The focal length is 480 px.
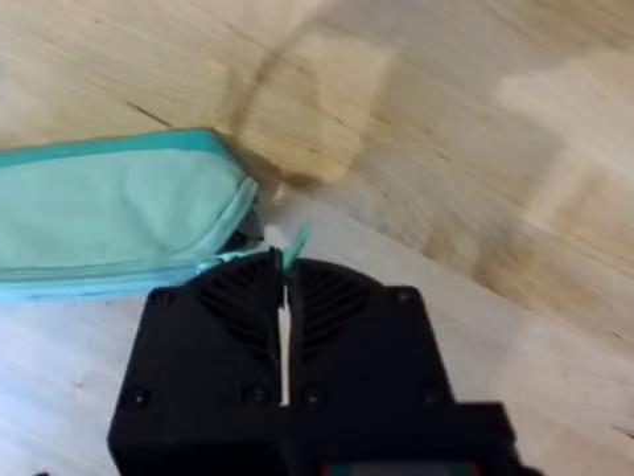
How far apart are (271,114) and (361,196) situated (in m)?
0.073

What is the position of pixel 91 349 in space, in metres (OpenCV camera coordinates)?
(-0.165, 0.082, 0.344)

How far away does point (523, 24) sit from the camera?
264 mm

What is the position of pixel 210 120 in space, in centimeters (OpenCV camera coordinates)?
(-6.4, -7.0, 28.4)

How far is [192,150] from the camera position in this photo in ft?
0.867

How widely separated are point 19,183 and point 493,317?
299 mm

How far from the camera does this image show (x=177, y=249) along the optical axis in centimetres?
24.8

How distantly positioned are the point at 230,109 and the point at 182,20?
55 mm

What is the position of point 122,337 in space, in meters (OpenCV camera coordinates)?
(-0.140, 0.072, 0.339)

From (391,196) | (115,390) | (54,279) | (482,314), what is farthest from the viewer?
(115,390)

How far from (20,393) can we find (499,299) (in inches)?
14.14

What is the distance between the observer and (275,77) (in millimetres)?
275

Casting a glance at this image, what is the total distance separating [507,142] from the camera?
0.932ft

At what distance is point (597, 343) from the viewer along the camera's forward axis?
325mm

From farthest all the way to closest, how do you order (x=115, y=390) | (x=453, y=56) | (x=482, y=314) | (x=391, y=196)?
(x=115, y=390)
(x=482, y=314)
(x=391, y=196)
(x=453, y=56)

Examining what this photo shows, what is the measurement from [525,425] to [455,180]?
183 mm

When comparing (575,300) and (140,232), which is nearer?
(140,232)

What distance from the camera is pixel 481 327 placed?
0.324 metres

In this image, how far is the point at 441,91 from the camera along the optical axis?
27.6 cm

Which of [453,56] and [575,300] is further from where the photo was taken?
[575,300]

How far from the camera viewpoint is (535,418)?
34.5 centimetres

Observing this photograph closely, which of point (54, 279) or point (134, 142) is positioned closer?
point (54, 279)

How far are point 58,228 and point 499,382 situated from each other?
29.4 cm
